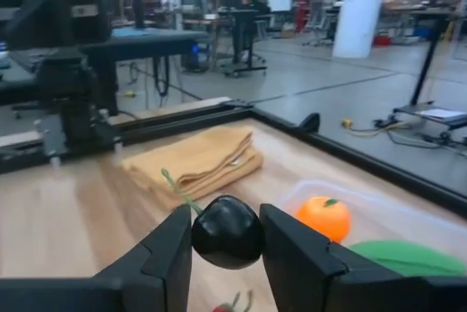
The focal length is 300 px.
1. What's the 3D distance the orange fruit at (324, 213) to the small dark round fruit at (227, 227)? Answer in a sentence.
Measured in 3D, the distance from the orange fruit at (324, 213) to the small dark round fruit at (227, 227) is 22.9 centimetres.
2. Of the two, the orange fruit at (324, 213) and the small dark round fruit at (227, 227), which one is farther back? Answer in a sentence.
Between the orange fruit at (324, 213) and the small dark round fruit at (227, 227), the one lying at greater depth is the orange fruit.
3. Planning a pinch grasp on the small dark round fruit at (227, 227): how wide is it? Answer in a sentence.
Edge to edge, the small dark round fruit at (227, 227) spans 2.4 centimetres.
